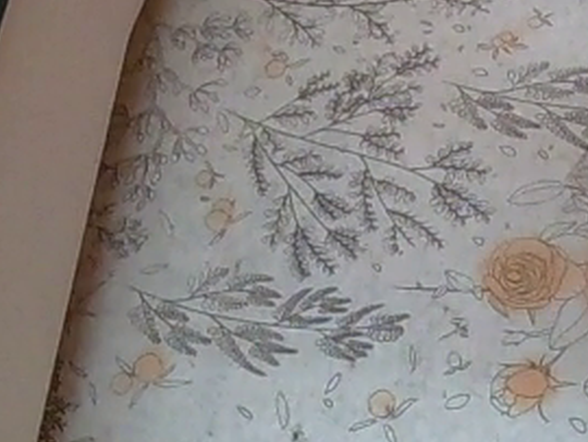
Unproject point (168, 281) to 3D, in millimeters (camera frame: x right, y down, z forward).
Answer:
(-46, 23, 330)

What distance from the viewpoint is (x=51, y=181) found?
0.309 m

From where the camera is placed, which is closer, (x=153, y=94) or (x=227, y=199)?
(x=227, y=199)

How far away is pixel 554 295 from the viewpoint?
27.7cm

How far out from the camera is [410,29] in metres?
0.342

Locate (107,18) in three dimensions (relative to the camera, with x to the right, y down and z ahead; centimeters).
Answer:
(-7.0, -7.8, 33.6)

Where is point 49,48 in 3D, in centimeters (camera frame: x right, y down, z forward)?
(-8.2, -5.9, 30.3)

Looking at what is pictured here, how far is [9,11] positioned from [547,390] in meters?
0.210

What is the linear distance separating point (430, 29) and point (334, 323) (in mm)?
127

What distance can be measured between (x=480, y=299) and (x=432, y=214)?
37 millimetres

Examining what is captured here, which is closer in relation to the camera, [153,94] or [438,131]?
[438,131]

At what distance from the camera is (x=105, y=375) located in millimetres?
322

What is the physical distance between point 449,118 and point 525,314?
8.3 cm

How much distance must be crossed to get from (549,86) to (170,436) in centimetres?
18.7

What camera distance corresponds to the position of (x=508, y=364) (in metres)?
0.273

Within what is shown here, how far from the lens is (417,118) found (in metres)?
0.323

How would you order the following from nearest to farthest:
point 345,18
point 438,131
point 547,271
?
point 547,271
point 438,131
point 345,18

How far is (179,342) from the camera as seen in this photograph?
318 millimetres

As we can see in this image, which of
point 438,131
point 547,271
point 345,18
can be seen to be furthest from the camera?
point 345,18

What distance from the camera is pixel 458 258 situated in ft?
0.965

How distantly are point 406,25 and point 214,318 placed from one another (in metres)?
0.140

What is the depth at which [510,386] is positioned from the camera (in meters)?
0.270

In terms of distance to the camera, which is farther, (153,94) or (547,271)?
(153,94)
